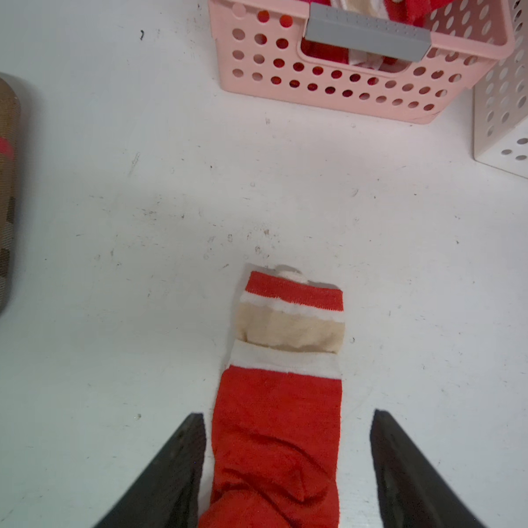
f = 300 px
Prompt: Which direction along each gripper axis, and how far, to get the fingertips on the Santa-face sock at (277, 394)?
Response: left 0.009 meters, down 0.071 meters and forward 0.073 meters

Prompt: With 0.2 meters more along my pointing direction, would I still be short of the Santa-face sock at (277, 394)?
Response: no

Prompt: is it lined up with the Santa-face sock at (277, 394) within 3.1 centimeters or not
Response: no

